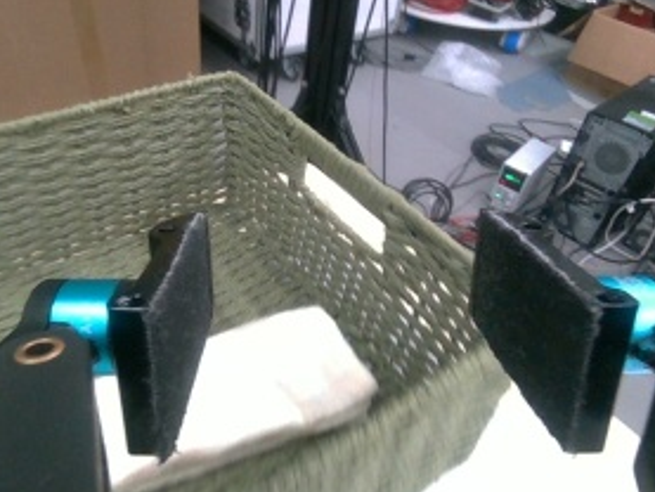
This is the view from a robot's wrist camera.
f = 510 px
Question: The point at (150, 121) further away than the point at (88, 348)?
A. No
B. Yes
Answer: B

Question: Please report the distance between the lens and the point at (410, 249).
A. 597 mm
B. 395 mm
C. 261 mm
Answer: C

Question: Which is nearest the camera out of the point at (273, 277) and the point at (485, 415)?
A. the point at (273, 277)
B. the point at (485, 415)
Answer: B

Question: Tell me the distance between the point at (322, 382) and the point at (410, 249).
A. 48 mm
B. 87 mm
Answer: B

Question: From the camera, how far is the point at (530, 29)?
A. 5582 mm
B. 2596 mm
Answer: B

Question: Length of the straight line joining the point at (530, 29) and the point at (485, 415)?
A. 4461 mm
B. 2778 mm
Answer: B

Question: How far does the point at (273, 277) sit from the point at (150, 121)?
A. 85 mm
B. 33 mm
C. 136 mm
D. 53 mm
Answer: C

